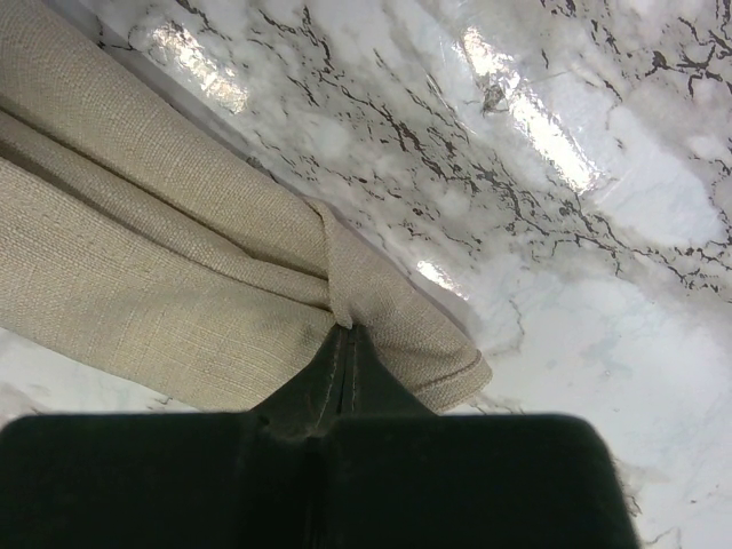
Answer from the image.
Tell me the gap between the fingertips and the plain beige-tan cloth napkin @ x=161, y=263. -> around 2.4 inches
